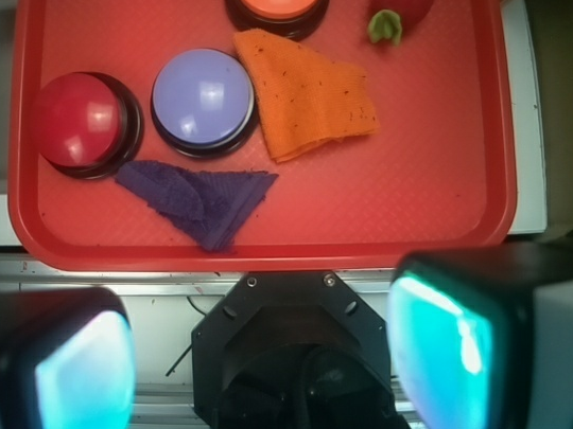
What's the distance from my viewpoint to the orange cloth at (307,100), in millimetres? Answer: About 263 millimetres from the camera.
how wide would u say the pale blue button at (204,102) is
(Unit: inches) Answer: Somewhere near 3.1 inches.
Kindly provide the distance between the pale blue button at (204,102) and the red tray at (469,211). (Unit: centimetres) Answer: ~24.1 centimetres
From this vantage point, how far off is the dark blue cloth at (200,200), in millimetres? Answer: The dark blue cloth at (200,200) sits about 278 millimetres away.
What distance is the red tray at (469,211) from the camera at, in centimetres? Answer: It's 29.6 centimetres away.
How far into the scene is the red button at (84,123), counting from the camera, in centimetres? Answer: Depth: 25.7 centimetres.
